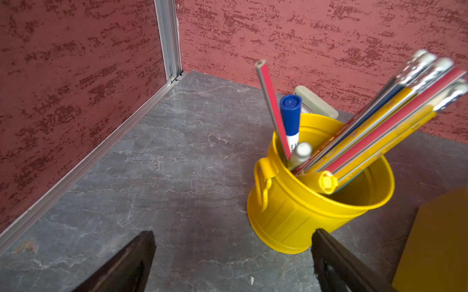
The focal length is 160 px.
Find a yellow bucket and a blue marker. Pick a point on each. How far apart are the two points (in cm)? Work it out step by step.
Yellow bucket: at (303, 215), depth ≈ 12.5 cm
Blue marker: at (291, 119), depth ≈ 12.9 cm
Offset across the image ≈ 6.9 cm
Depth offset = 12.9 - 12.5 = 0.4 cm
Straight-line distance = √(offset across the image² + depth offset²) = √(6.9² + 0.4²) = 6.9 cm
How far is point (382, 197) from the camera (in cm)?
11.6
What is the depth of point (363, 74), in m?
0.361
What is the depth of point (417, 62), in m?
0.106
